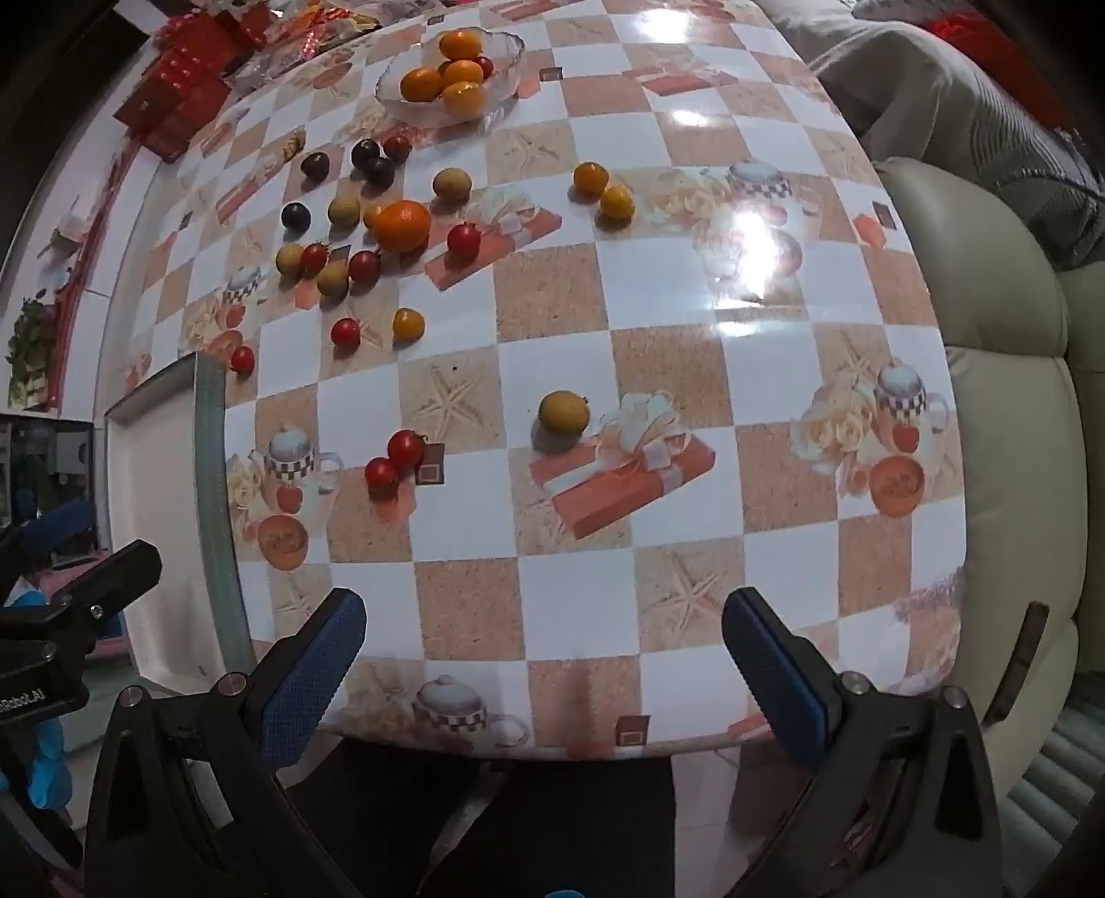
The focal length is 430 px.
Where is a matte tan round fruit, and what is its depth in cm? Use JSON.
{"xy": [561, 413], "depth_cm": 21.8}
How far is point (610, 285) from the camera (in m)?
0.238
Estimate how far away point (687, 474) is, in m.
0.230
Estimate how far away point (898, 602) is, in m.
0.201
